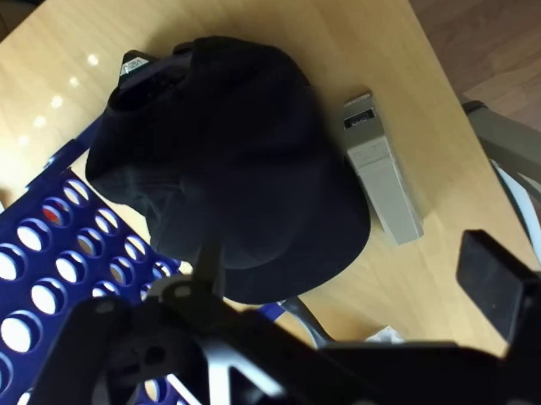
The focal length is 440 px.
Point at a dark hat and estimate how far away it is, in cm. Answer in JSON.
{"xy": [235, 160], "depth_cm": 28.5}
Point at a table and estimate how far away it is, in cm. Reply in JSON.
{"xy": [306, 11], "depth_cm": 34.5}
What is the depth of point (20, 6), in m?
1.073
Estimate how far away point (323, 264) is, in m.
0.417
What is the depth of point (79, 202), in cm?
36.7
